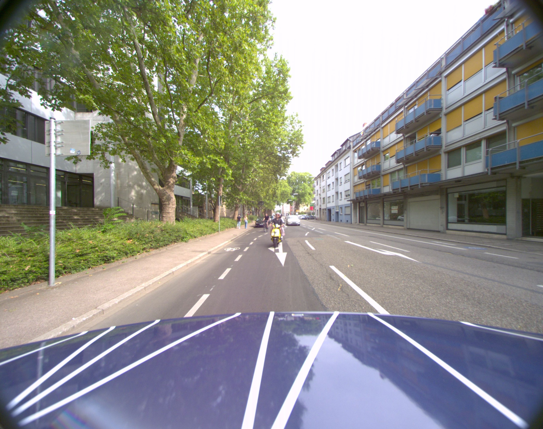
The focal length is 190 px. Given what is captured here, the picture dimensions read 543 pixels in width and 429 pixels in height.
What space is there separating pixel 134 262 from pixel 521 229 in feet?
59.4

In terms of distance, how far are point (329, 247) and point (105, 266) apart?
876cm

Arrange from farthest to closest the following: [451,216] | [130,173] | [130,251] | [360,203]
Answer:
[360,203] → [130,173] → [451,216] → [130,251]

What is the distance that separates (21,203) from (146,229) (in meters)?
18.1

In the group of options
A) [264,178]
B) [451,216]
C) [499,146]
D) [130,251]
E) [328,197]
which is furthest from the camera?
[328,197]

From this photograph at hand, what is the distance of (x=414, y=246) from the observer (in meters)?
9.91

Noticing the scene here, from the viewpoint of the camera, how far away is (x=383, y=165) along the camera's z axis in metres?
22.0

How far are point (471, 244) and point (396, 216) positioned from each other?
17.2m

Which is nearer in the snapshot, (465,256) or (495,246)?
(465,256)

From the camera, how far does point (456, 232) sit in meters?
13.2

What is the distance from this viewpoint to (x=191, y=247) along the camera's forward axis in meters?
9.85

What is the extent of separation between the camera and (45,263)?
391cm

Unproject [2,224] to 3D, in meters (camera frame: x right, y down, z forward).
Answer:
(-11.94, 0.34, 8.43)

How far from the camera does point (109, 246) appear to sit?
19.7 ft

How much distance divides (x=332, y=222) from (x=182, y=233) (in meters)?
31.5

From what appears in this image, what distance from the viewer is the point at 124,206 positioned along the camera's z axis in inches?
679

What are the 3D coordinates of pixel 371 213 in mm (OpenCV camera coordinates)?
(13407, -368, 25940)

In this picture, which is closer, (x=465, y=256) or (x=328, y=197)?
(x=465, y=256)

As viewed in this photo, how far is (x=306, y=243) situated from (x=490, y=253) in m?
7.96

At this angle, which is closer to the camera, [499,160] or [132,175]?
[499,160]

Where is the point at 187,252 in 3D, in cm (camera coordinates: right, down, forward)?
(-387, 162, 865)

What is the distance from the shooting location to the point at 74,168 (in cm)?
1691

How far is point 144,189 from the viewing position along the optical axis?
1881cm
